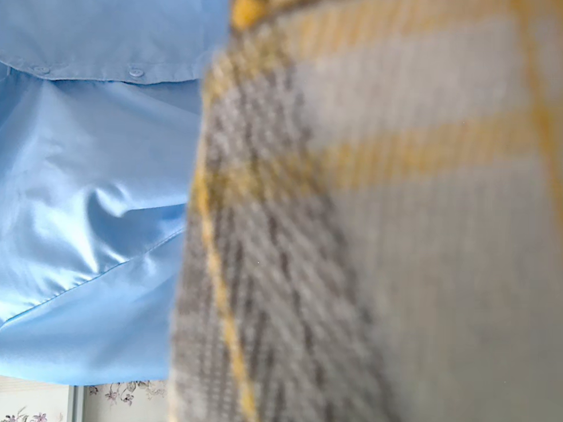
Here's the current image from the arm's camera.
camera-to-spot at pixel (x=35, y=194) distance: 0.280 m
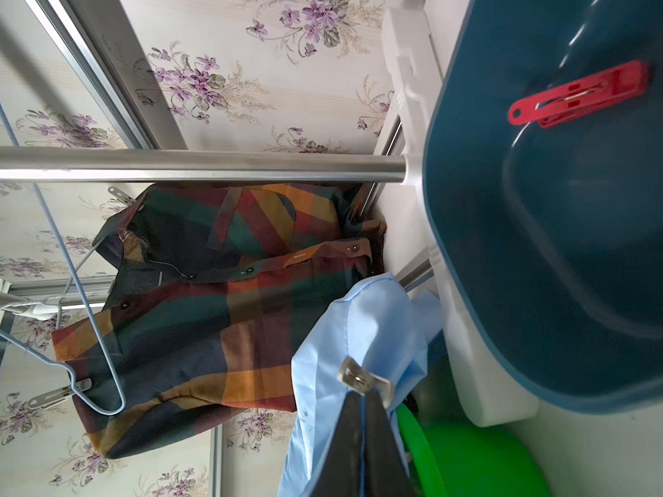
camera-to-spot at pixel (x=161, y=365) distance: 0.396 m
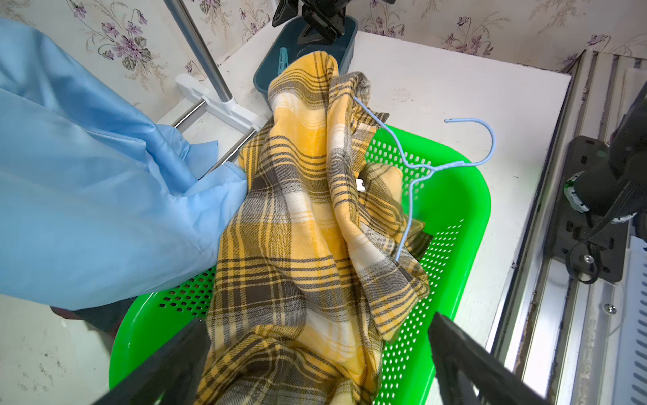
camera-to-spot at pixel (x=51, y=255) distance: 0.121 m
